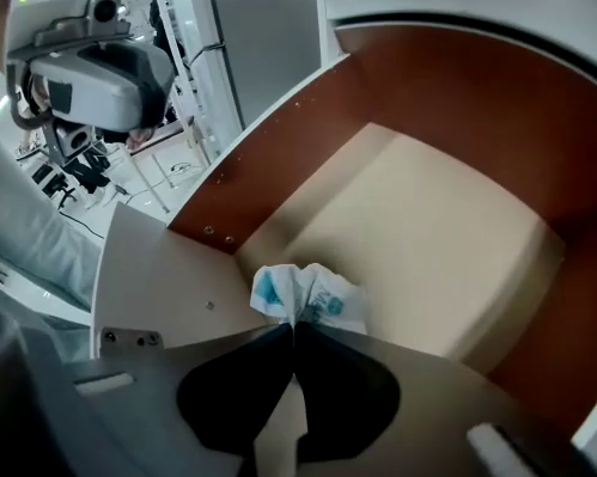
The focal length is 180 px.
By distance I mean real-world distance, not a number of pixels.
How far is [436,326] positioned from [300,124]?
0.24 meters

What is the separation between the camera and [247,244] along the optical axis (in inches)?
10.30

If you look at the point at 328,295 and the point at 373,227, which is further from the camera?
the point at 373,227

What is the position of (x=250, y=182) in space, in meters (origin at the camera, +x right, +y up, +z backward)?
(-0.056, 0.066, -0.202)

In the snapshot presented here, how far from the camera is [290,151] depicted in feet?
0.66

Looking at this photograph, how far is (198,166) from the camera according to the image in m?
1.30

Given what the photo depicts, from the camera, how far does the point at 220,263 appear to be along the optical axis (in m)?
0.23

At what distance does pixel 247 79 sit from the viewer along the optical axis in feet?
1.47

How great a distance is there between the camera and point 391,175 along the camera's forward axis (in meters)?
0.18

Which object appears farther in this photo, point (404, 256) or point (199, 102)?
point (199, 102)

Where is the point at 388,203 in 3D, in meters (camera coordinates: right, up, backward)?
(0.096, 0.037, -0.178)

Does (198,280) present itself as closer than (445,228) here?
No

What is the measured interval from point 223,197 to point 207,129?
43.30 inches

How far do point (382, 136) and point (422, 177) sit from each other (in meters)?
0.08

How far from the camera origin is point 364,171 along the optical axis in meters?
0.20

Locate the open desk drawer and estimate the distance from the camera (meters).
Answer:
(428,232), 0.149 meters

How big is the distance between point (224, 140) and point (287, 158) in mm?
729

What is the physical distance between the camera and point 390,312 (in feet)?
0.48
